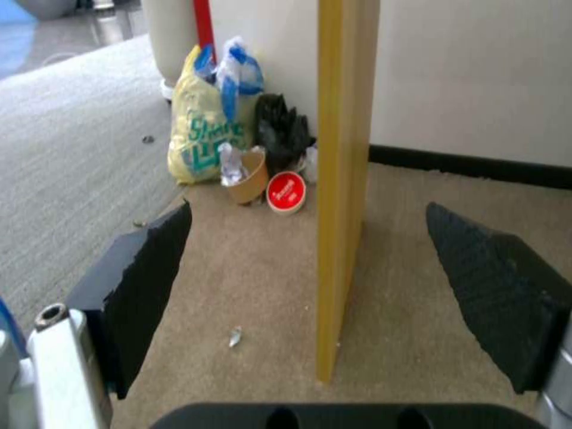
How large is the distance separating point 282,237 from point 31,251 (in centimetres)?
70.4

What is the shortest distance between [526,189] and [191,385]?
0.971 meters

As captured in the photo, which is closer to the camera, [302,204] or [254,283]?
[254,283]

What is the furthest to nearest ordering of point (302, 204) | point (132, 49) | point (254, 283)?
point (132, 49)
point (302, 204)
point (254, 283)

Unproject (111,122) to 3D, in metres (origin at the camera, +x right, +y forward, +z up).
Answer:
(-0.884, 1.445, 0.348)

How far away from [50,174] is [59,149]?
197 millimetres

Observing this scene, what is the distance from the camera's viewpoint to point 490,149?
2.817 feet

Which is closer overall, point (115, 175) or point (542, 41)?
point (542, 41)

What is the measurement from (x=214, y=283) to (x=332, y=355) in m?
0.317

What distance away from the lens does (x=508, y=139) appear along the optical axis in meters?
0.833

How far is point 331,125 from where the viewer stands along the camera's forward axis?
12.27 inches

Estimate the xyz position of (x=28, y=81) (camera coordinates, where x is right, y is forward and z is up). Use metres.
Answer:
(-1.861, 2.064, 0.717)

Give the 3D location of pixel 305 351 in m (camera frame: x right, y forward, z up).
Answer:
(0.035, 0.550, -0.196)

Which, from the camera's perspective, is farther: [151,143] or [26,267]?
[151,143]

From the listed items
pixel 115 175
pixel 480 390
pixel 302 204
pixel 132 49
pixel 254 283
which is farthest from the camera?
pixel 132 49

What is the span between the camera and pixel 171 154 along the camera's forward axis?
3.149 feet

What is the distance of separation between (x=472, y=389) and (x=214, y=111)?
813 millimetres

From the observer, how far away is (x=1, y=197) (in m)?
1.004

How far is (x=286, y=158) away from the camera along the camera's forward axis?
0.892 metres

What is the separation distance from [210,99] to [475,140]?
0.809 m

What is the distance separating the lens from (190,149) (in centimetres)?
91.0

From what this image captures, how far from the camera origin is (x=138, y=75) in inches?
80.19

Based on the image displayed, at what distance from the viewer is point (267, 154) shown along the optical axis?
2.905ft
